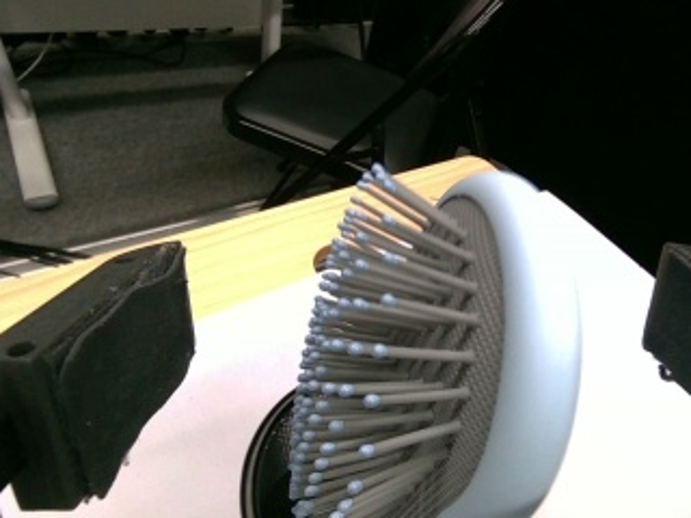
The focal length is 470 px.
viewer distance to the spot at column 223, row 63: 1.841 m
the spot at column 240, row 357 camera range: 0.303 m
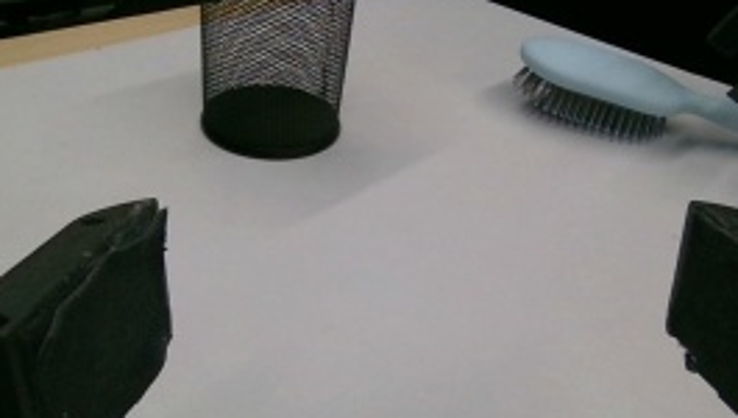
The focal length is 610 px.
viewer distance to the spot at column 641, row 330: 0.262 m
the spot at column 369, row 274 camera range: 0.271 m
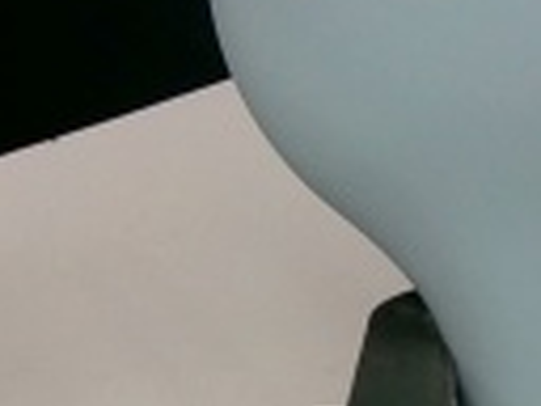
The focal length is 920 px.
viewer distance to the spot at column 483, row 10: 0.070 m
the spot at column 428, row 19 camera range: 0.072 m
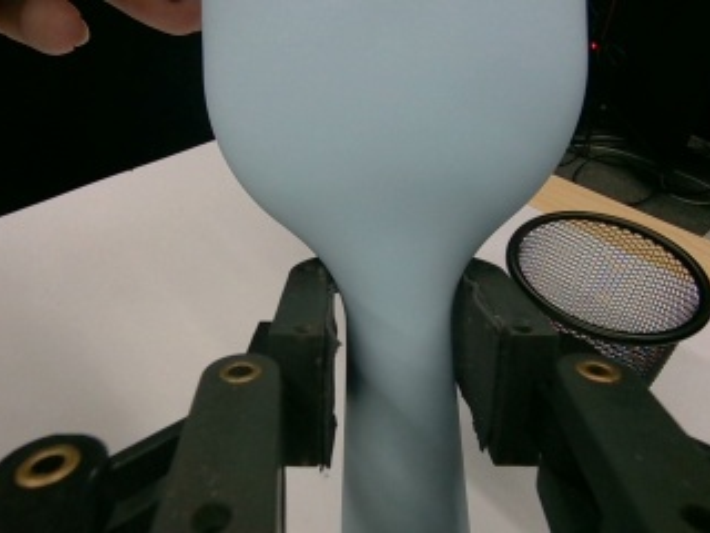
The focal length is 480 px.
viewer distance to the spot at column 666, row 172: 1.559 m
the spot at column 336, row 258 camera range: 0.090 m
